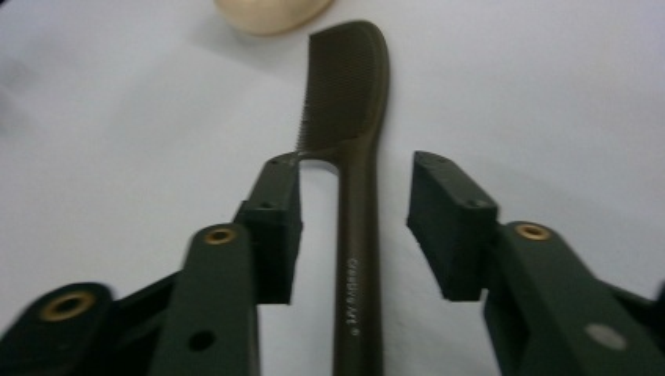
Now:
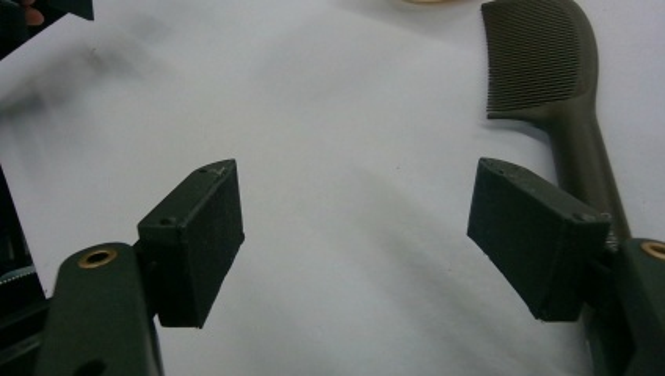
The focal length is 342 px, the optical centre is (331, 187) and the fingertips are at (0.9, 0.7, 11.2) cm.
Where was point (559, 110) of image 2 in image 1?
[347, 150]
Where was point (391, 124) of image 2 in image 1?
[221, 170]
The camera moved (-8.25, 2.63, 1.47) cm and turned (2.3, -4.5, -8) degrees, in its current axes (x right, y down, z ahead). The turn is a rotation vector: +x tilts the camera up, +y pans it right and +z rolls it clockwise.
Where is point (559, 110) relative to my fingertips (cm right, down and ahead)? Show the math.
In image 1: (347, 150)
Lens distortion: small
With the camera's turn undone = (347, 150) rotated by (-2.3, 4.5, 8) degrees = (378, 168)
Parallax in x = 378 - 559 = -181 px
Pixels from centre = 378 - 331 = 47 px
Depth = (focal length * move right - pixels from centre * move ahead) / parallax = (342 * (-8.25) - 47 * 1.47) / (-181) = (-2821.5 - 69.09) / (-181) = -2890.59 / (-181) = 16.0 cm
Right of the camera = (x - centre x) * depth / focal length = (559 - 331) * 16.0 / 342 = 10.7 cm
Down from the camera = (y - centre y) * depth / focal length = (110 - 187) * 16.0 / 342 = -3.6 cm
From the fingertips = (right, down, depth) - fingertips = (10.7, -3.6, 16.0) - (0.9, 0.7, 11.2) = (9.8, -4.3, 4.8) cm
Would closing now pinch that exact spot? no
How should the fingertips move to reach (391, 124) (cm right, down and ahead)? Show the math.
In image 1: (221, 170)
Lens distortion: small
With the camera's turn undone = (221, 170) rotated by (-2.3, 4.5, 8) degrees = (252, 171)
Parallax in x = 252 - 391 = -139 px
Pixels from centre = 252 - 331 = -79 px
Depth = (focal length * move right - pixels from centre * move ahead) / parallax = (342 * (-8.25) - (-79) * 1.47) / (-139) = (-2821.5 - (-116.13)) / (-139) = -2705.37 / (-139) = 19.5 cm
Right of the camera = (x - centre x) * depth / focal length = (391 - 331) * 19.5 / 342 = 3.4 cm
Down from the camera = (y - centre y) * depth / focal length = (124 - 187) * 19.5 / 342 = -3.6 cm
From the fingertips = (right, down, depth) - fingertips = (3.4, -3.6, 19.5) - (0.9, 0.7, 11.2) = (2.5, -4.3, 8.3) cm
Would closing now pinch that exact spot? no
